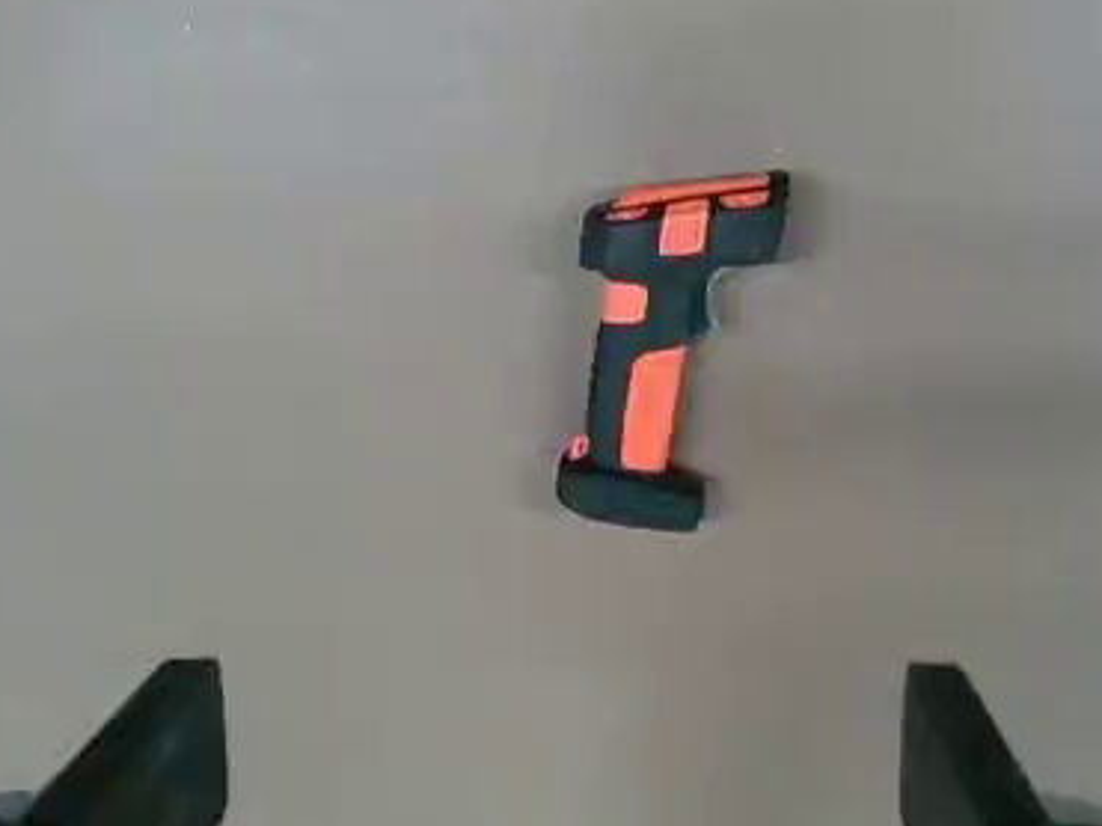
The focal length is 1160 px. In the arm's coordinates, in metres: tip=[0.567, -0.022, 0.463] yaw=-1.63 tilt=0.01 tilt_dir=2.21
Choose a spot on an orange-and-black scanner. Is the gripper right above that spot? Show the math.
Orange-and-black scanner: at (669, 239)
Going straight down, the gripper lands at: (635, 296)
Offset right in the image ≈ 0.017 m
Offset up in the image ≈ 0.029 m
Image right, in the arm's axes = (cos(yaw), sin(yaw)) = (cos(-1.63), sin(-1.63)) = (-0.059, -0.998)
Image up, in the arm's axes = (-sin(yaw), cos(yaw)) = (0.998, -0.059)
Move = offset right · image right + offset up · image up = 0.017 · (-0.059, -0.998) + 0.029 · (0.998, -0.059) = (0.028, -0.019) m
New position = tip + move = (0.567, -0.022) + (0.028, -0.019) = (0.595, -0.041) m
Distance to move = √(0.028² + (-0.019)²) = 0.034 m
Lined up (within 0.02 m)? 0.034 ≥ 0.02, so no
